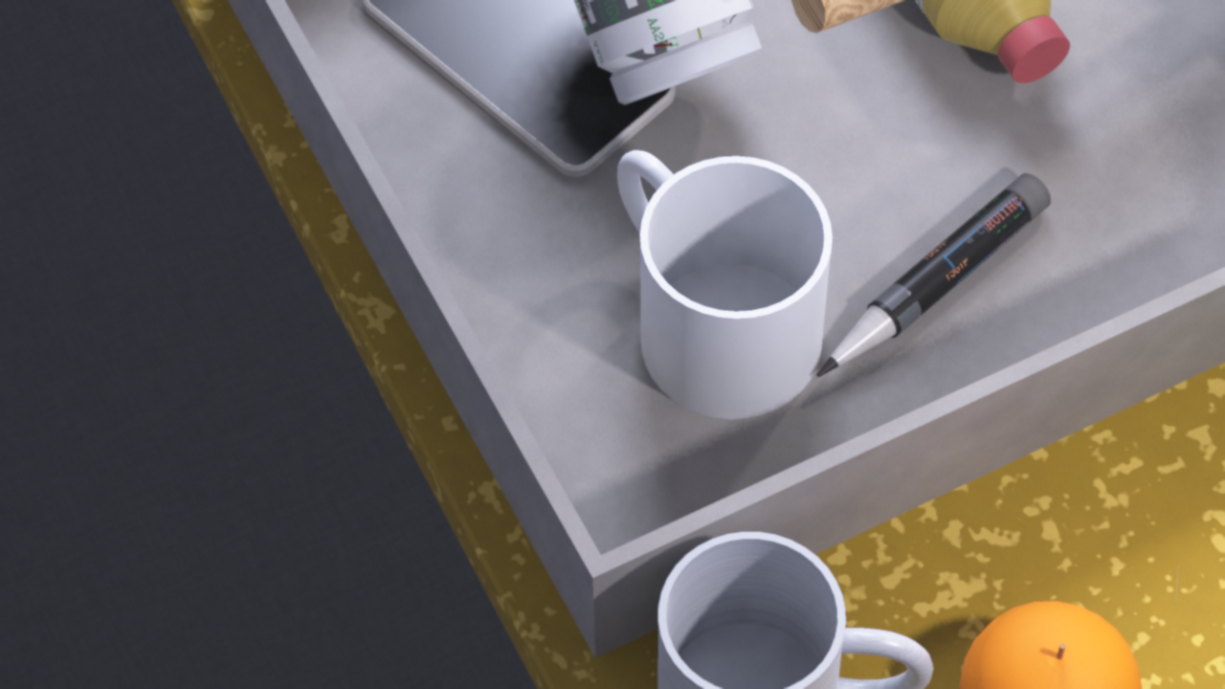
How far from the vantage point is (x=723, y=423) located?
135.3 cm

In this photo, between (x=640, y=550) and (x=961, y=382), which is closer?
(x=640, y=550)

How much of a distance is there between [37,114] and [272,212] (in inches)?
8.57

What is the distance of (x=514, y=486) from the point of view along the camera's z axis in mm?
1311

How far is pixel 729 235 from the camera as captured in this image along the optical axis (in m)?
1.37

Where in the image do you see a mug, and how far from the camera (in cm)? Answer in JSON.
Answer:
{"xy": [732, 264], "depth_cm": 139.0}

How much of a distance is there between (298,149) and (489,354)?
142 millimetres

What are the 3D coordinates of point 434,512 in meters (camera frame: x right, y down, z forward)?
(-0.133, 0.126, 2.356)

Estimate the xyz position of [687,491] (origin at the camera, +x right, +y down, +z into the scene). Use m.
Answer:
(0.032, 0.063, 1.337)

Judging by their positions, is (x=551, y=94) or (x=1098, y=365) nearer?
(x=1098, y=365)

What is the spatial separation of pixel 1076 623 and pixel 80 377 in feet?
4.34

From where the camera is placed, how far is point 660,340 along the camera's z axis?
1.33 m

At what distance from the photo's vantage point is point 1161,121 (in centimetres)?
143.1

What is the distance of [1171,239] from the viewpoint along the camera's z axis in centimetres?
139.9

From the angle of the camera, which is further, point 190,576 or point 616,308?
point 190,576

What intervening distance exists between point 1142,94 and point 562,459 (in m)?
0.33

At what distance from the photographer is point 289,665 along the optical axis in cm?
229.4

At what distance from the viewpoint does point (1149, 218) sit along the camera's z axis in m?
1.41
